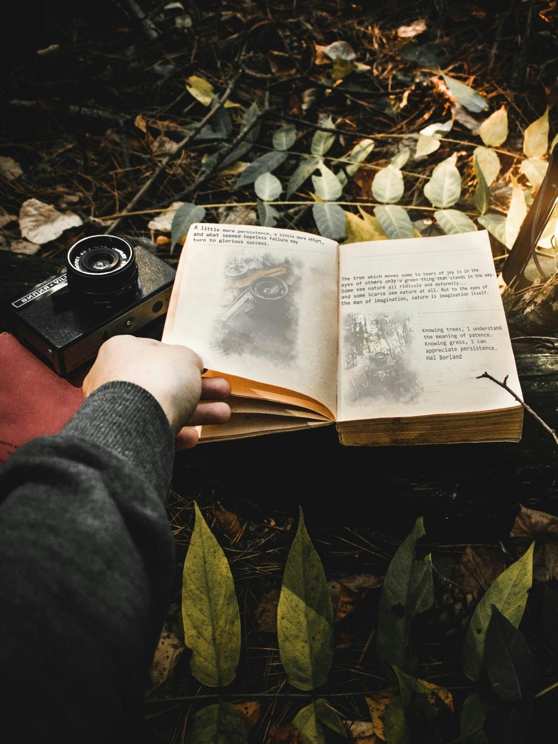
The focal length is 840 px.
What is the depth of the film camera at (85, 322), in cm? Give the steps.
Opposite edges: (25, 345), (165, 263)
Actual span ≈ 11.8 cm
Span in pixels = √((165 − 25)² + (345 − 263)²) = 162 px
Depth = focal length × actual span / span in pixels = 840 × 11.8 / 162 = 61.2 cm
